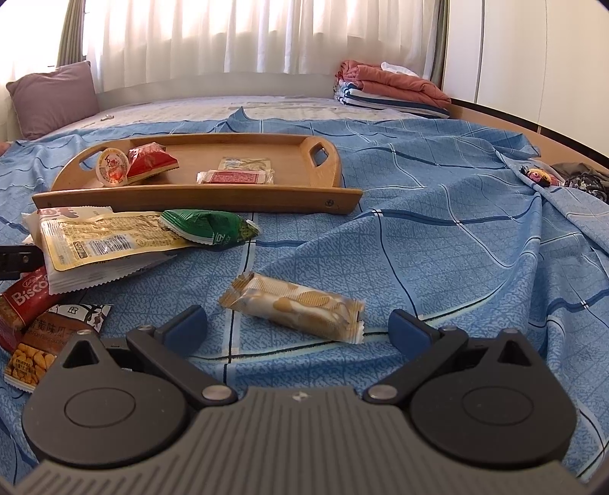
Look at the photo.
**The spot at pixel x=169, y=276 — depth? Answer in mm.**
Looks like 172 mm.

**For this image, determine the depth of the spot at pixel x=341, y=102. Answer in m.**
The depth is 1.313 m.

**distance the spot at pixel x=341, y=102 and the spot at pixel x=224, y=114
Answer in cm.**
approx 71.7 cm

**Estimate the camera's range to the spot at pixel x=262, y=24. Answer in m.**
The camera is 1.235 m from the spot at pixel x=262, y=24.

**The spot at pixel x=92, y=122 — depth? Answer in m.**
About 0.936 m from the camera.

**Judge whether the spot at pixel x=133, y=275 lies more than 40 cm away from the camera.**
Nope

